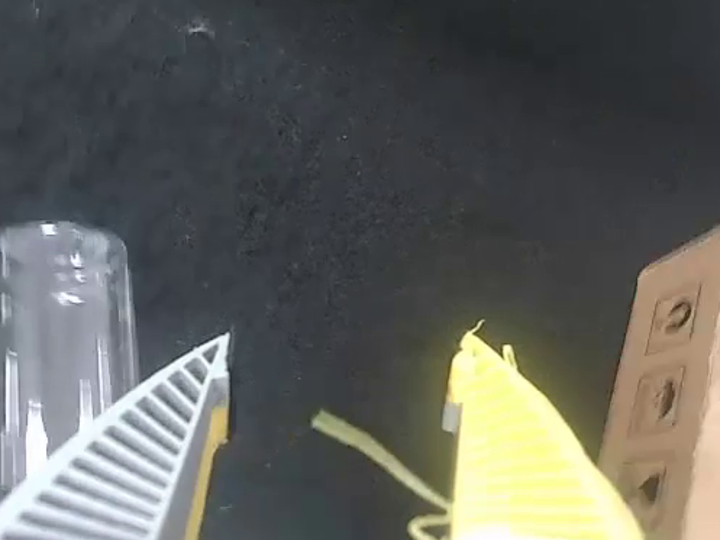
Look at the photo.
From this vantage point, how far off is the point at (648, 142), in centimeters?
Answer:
about 28.8 centimeters
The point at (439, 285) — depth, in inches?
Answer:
about 9.7 inches
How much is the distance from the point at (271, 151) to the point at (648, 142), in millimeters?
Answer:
about 159 millimeters
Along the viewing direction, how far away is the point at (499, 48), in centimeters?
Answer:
about 29.0 centimeters
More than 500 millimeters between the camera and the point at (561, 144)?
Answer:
nope
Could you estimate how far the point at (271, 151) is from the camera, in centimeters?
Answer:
about 25.2 centimeters
